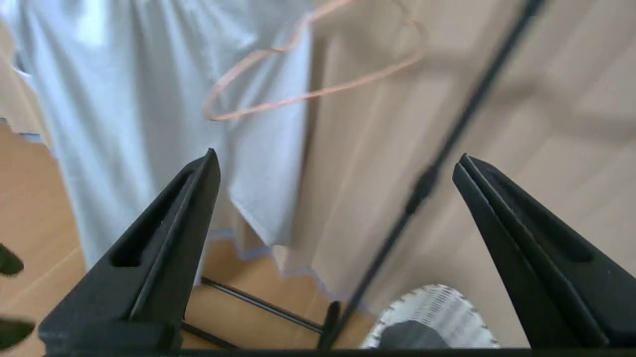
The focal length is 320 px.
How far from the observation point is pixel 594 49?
0.52m

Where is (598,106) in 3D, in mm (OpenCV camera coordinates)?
(513, -136, 577)

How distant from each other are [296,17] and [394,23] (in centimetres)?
18.4

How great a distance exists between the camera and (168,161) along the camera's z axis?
2.054ft

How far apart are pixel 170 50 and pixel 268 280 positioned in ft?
2.75

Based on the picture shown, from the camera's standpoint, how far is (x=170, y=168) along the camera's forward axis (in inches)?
25.01

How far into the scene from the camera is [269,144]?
29.37 inches

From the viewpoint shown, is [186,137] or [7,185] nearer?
[186,137]

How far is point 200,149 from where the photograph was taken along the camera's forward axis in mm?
665

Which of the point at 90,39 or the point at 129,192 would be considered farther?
the point at 129,192

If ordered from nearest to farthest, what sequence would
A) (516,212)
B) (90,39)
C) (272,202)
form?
(516,212) → (90,39) → (272,202)

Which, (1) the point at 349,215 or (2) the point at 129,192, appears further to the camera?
(1) the point at 349,215

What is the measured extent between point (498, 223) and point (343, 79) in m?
0.61

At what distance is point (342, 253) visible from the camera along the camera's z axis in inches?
43.02

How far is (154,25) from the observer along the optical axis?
45.4 cm

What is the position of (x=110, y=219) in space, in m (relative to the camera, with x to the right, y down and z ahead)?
(-0.388, 0.073, 0.594)

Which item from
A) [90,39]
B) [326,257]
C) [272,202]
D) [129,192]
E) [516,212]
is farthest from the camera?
[326,257]

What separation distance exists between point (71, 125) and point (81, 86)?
0.06 m

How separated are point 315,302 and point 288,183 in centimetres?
50.9

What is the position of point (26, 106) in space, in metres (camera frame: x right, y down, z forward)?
(-0.997, -0.256, 1.076)

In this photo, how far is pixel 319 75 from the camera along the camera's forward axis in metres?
0.71

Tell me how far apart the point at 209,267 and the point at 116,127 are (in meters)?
0.73

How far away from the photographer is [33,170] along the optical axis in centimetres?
122.0
